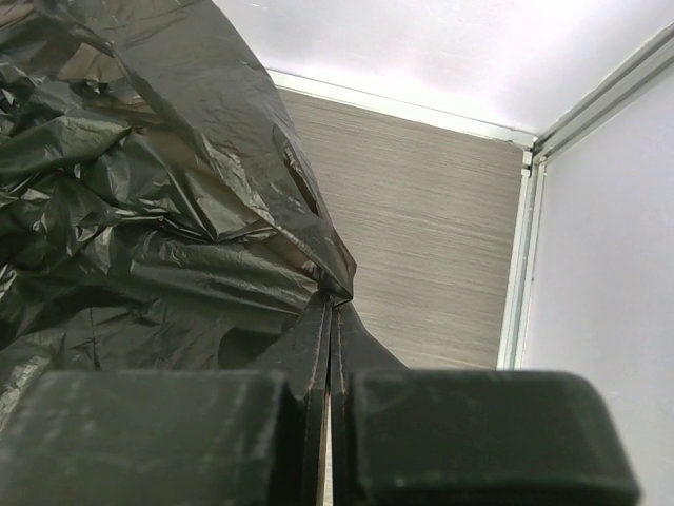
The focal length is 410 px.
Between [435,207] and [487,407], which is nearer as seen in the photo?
[487,407]

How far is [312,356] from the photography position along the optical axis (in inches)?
3.44

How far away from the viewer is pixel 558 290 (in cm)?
53.4

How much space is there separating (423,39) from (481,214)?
0.24 metres

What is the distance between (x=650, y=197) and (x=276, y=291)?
0.42 m

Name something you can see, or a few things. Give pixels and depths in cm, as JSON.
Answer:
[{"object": "bag", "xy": [136, 210], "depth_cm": 18.5}]

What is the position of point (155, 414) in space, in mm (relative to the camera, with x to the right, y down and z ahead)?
(-15, 13, 32)

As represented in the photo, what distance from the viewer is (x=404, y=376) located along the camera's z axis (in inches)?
1.37

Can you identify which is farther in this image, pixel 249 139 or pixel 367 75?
pixel 367 75

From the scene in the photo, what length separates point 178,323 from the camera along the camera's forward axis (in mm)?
184

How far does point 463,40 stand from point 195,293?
1.522ft

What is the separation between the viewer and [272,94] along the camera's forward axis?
0.552ft

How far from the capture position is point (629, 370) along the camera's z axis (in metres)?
0.39

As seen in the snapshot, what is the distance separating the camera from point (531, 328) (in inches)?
22.68

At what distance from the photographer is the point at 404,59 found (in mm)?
543

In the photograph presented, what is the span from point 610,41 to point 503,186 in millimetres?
210

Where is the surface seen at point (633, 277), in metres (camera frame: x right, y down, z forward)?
(0.297, 0.025, 0.411)
